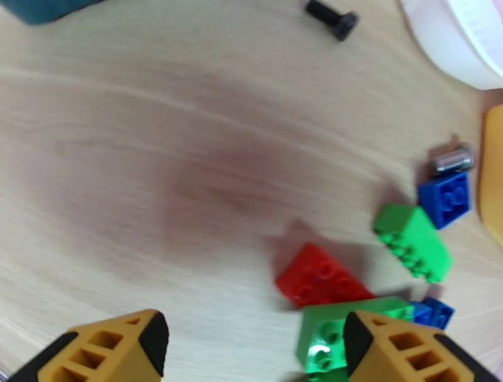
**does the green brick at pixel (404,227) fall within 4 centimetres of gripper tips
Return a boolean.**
false

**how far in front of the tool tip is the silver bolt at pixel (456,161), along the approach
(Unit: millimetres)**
91 millimetres

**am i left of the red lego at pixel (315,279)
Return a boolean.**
true

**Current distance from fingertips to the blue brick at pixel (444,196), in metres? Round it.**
0.15 metres

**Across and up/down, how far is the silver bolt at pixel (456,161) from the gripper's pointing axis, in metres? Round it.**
0.16 metres right / 0.04 metres up

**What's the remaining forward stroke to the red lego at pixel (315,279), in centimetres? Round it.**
4 centimetres

